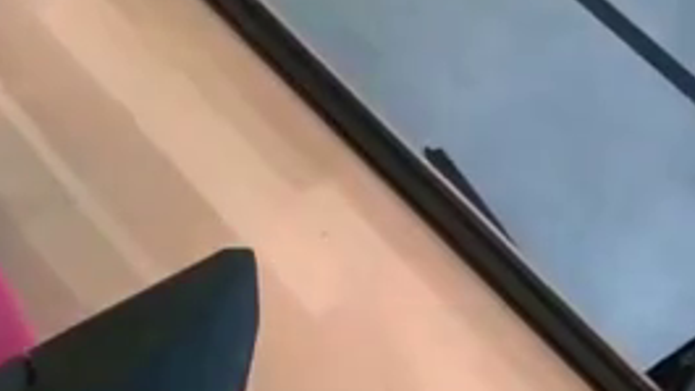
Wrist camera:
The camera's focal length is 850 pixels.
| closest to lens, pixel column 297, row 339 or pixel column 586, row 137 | pixel column 297, row 339 |
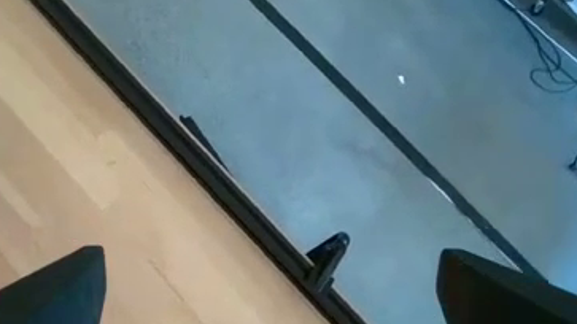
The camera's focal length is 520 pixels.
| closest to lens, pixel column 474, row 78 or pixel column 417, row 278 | pixel column 417, row 278 |
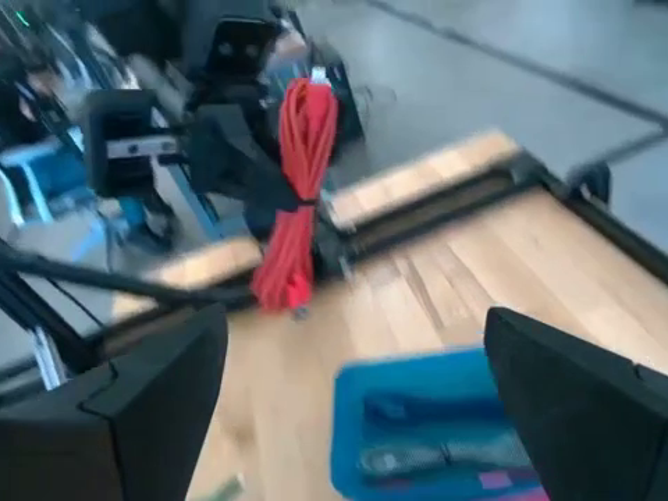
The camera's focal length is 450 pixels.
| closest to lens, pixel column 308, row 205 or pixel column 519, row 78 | pixel column 308, row 205 |
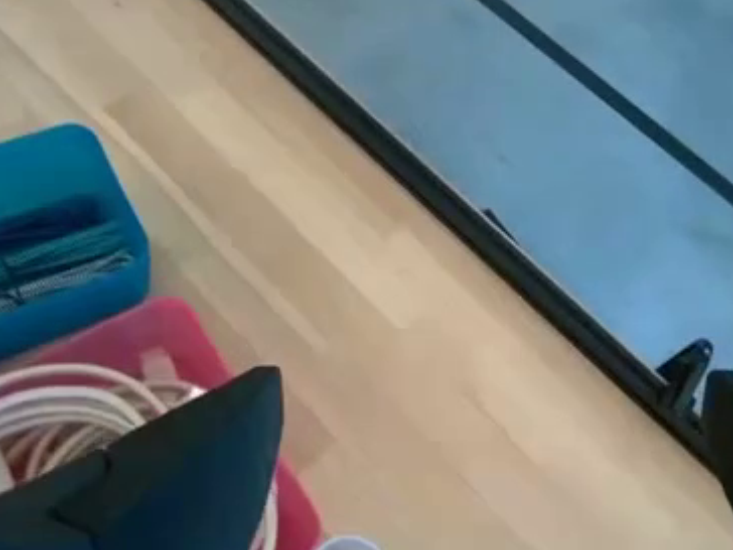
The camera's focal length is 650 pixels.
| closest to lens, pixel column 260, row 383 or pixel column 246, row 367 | pixel column 260, row 383 |
